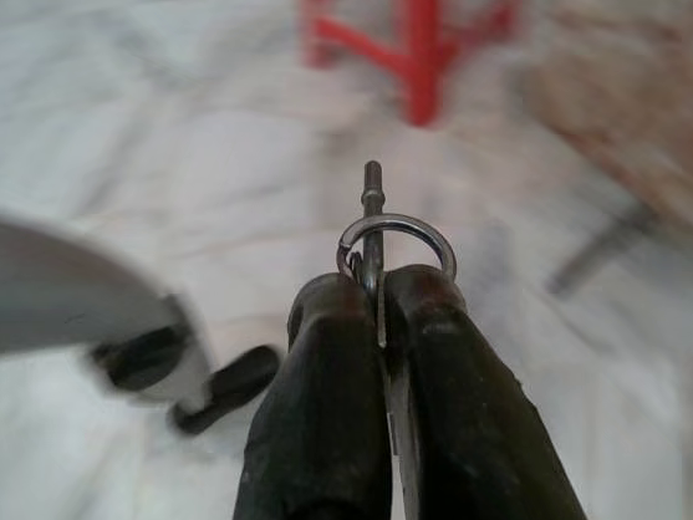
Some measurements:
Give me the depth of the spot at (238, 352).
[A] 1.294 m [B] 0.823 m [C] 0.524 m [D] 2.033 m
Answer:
[B] 0.823 m
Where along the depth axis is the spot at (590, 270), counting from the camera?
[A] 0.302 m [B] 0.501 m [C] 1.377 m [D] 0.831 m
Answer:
[D] 0.831 m
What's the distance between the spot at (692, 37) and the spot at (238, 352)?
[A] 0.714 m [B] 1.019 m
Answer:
[A] 0.714 m
